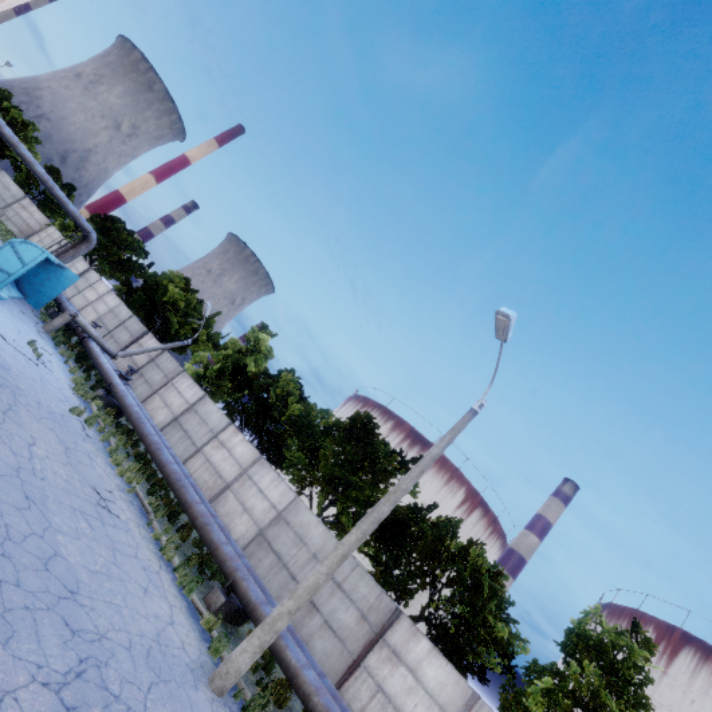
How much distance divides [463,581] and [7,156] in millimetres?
63246

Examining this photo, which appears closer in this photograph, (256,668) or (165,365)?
(256,668)

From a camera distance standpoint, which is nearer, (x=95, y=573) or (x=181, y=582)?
(x=95, y=573)

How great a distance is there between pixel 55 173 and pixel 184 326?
32.3m

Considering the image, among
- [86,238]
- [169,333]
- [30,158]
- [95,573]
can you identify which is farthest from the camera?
[169,333]

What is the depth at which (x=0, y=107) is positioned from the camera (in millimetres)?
48029

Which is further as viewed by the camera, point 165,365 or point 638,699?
point 165,365

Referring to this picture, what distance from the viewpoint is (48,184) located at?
26106 mm

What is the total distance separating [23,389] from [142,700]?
1028 cm

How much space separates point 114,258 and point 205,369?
2170 cm

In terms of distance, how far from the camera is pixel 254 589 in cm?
1203

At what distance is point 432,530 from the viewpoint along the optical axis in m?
17.7

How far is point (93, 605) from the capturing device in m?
7.72

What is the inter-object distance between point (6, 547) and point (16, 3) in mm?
36917

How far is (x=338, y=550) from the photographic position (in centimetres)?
990

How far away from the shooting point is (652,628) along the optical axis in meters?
62.6

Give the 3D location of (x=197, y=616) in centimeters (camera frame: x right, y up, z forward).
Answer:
(-399, -665, 1108)

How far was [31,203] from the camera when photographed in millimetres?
47817

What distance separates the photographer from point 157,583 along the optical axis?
417 inches

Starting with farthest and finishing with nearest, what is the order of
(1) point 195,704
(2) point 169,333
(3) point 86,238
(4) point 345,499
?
(2) point 169,333
(3) point 86,238
(4) point 345,499
(1) point 195,704

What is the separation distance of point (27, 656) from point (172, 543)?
8518 millimetres

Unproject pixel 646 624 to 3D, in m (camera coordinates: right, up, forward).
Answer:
(45.55, -41.89, 63.62)

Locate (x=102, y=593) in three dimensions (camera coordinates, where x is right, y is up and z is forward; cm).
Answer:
(-473, -447, 827)
